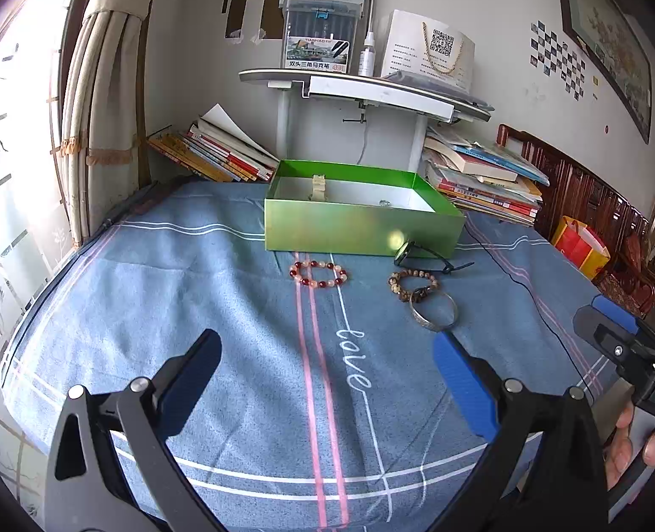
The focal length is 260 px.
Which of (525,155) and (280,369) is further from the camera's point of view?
(525,155)

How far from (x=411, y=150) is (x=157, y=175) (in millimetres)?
674

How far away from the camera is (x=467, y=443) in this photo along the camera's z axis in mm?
152

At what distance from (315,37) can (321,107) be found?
224mm

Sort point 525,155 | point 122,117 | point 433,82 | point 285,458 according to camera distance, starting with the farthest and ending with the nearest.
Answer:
point 525,155 > point 433,82 > point 122,117 > point 285,458

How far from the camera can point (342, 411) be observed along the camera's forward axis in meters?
0.18

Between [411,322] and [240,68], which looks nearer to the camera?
[411,322]

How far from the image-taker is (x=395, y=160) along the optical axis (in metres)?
0.69

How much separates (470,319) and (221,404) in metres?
0.27

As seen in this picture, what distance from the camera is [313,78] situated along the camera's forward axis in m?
0.32

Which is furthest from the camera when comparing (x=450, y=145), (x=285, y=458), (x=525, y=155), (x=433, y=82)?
(x=525, y=155)

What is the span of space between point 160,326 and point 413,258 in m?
0.33

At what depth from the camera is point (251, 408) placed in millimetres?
170

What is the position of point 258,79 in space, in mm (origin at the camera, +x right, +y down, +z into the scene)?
(-108, -292, 323)

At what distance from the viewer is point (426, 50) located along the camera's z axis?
1.312 feet

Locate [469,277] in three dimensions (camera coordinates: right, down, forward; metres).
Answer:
(0.207, 0.018, 0.340)

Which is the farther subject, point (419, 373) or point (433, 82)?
point (433, 82)

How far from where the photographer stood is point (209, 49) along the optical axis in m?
0.44

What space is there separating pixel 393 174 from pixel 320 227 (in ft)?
0.84

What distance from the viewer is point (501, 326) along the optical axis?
263mm

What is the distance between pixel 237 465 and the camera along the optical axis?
0.431ft

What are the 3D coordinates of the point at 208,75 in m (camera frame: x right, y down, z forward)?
(-0.305, -0.487, 0.483)

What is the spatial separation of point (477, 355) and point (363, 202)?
35.4 cm
